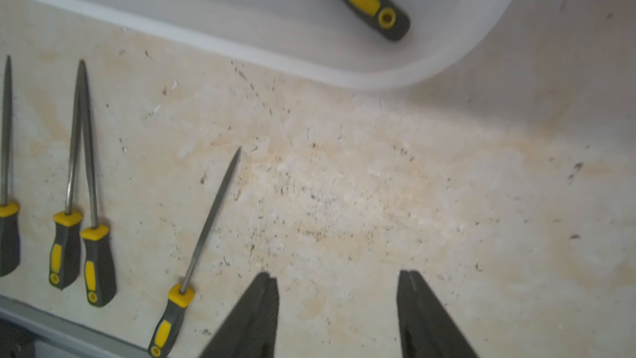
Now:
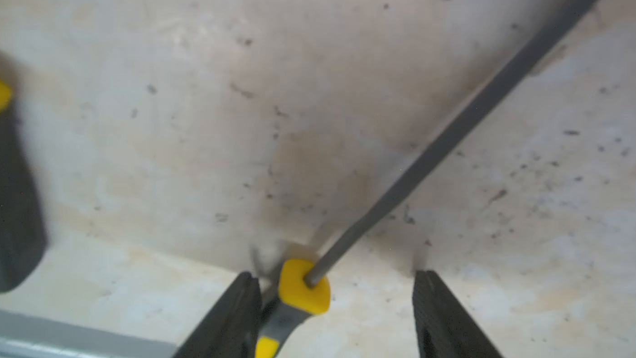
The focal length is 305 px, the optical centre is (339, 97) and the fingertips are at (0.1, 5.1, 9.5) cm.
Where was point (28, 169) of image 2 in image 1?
[112, 256]
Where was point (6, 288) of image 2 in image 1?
[101, 305]
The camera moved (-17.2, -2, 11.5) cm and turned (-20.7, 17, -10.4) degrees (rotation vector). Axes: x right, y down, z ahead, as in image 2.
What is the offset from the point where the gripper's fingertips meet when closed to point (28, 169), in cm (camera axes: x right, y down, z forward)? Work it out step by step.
Match in image 1: (112, 256)
Lens distortion: small
Corrected for the turn = (112, 256) rotated by (20.7, -17, 10.4) degrees = (-57, 103)
Disparity in x = -57 - 28 = -85 px
Pixels from centre = -57 - 339 = -396 px
Depth = (focal length * move right - pixels from centre * move ahead) / disparity = (305 * (-17.2) - (-396) * 11.5) / (-85) = (-5246 - (-4554)) / (-85) = -692 / (-85) = 8.1 cm
Right of the camera = (x - centre x) * depth / focal length = (28 - 339) * 8.1 / 305 = -8.3 cm
Down from the camera = (y - centre y) * depth / focal length = (169 - 97) * 8.1 / 305 = 1.9 cm
From the fingertips = (right, down, depth) - fingertips = (-8.3, 1.9, 8.1) - (0.1, 5.1, 9.5) = (-8.4, -3.2, -1.4) cm
Is that point where the fingertips would close? no
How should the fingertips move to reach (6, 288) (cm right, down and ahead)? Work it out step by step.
Match in image 1: (101, 305)
Lens distortion: small, but non-square pixels can throw off triangulation
Depth by eye: about 8.0 cm
Right of the camera: about -8.8 cm
Down from the camera: about 4.7 cm
From the fingertips = (right, down, depth) - fingertips = (-8.8, 4.7, 8.0) - (0.1, 5.1, 9.5) = (-8.9, -0.4, -1.5) cm
Is that point where the fingertips would close? no
